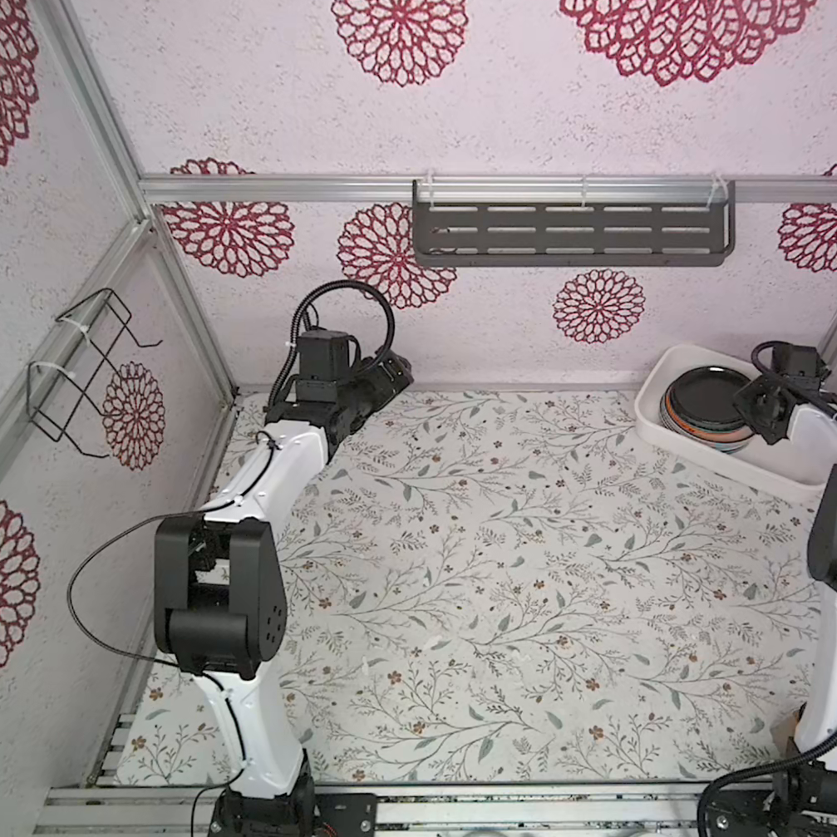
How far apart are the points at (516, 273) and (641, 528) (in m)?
0.496
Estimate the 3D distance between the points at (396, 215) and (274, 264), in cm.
24.0
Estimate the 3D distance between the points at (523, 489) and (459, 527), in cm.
13.7
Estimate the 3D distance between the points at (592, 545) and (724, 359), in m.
0.476
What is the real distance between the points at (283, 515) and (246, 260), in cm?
64.2
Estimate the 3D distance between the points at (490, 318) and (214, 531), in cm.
75.3
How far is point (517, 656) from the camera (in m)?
0.897
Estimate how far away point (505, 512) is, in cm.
106.0
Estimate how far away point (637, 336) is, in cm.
120.9
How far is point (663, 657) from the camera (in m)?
0.897
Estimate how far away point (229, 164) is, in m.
0.941
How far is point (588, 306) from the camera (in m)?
1.161
